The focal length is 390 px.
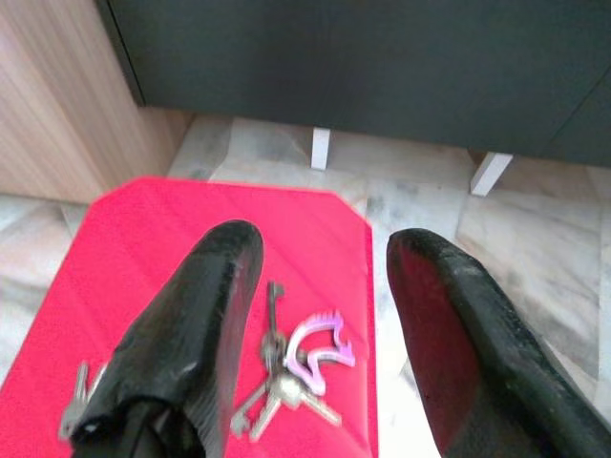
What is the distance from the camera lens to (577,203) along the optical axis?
948 mm

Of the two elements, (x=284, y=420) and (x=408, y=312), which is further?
(x=284, y=420)

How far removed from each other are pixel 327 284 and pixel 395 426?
19.16 inches

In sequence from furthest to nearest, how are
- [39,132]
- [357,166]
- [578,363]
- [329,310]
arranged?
[357,166]
[578,363]
[39,132]
[329,310]

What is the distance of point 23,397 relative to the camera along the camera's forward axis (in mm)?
252

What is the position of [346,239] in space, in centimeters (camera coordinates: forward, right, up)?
(33.4, 3.7, -1.3)

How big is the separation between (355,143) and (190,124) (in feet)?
1.457

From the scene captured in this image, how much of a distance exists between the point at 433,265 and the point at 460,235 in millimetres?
882

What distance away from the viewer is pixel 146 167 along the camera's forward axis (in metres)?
0.836

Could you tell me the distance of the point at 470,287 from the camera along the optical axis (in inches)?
2.59

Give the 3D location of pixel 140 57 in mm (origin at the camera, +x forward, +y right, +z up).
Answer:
(664, -282, 290)

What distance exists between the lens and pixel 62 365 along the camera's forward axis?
0.263 meters

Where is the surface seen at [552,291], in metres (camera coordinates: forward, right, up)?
(0.822, 0.536, -0.143)

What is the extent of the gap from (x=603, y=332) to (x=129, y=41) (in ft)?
3.454

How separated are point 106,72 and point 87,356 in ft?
1.820

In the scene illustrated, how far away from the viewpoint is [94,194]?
2.431 ft

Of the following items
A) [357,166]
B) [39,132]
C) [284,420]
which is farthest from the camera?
[357,166]

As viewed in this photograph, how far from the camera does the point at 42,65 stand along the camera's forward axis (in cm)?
52.0

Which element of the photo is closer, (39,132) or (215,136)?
(39,132)

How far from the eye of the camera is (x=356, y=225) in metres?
0.345

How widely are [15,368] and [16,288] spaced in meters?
0.638

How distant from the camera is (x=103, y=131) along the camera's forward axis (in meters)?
0.672

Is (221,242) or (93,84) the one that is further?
(93,84)
